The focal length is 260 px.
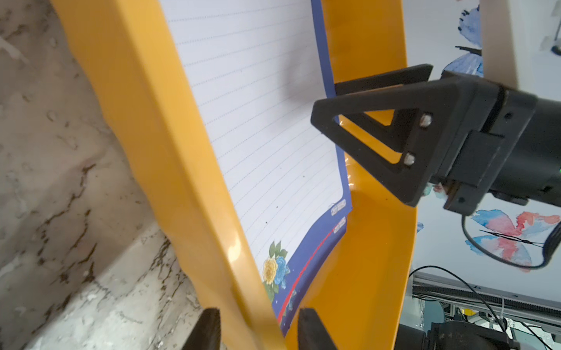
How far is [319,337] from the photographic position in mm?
77

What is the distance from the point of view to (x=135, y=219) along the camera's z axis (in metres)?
0.11

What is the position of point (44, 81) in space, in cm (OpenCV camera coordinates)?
(-8.3, -3.1, 8.3)

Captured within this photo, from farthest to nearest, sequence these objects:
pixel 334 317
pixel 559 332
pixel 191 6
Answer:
pixel 559 332 > pixel 334 317 > pixel 191 6

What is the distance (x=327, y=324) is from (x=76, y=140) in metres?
0.21

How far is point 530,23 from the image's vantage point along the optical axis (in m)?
0.13

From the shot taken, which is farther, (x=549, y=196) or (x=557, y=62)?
(x=557, y=62)

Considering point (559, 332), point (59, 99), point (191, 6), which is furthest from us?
point (559, 332)

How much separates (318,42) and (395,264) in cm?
19.6

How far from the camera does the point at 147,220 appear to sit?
4.57 inches

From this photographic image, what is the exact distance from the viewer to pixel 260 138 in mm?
157

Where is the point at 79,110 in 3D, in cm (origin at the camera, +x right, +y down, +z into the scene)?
(-7.7, -2.3, 9.2)

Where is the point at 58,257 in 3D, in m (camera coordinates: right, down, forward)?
(-0.081, 0.028, 0.087)

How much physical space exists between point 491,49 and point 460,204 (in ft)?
0.26

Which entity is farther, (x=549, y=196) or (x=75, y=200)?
(x=549, y=196)

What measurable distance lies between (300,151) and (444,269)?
2.108 ft

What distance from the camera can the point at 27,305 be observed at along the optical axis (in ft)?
0.26

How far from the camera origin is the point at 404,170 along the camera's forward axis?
0.496 ft

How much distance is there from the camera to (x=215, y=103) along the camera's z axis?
0.12 metres

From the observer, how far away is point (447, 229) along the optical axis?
1.998 ft

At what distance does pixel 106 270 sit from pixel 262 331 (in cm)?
7.2

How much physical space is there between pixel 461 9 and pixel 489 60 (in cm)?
32.4

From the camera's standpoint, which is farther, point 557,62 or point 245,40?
point 557,62
